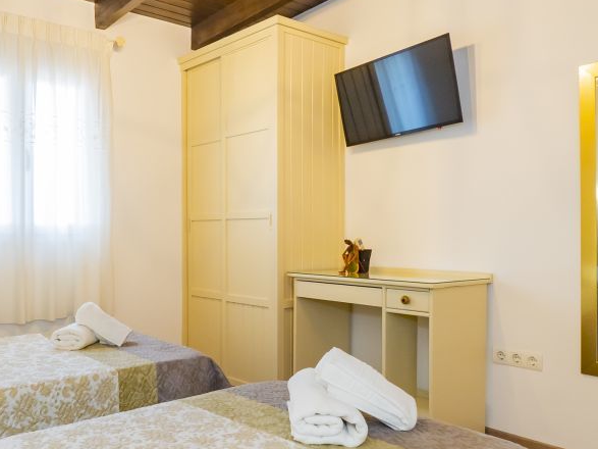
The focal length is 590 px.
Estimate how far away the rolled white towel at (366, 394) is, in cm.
162.7
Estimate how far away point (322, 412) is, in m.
1.54
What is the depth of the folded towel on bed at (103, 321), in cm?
280.3
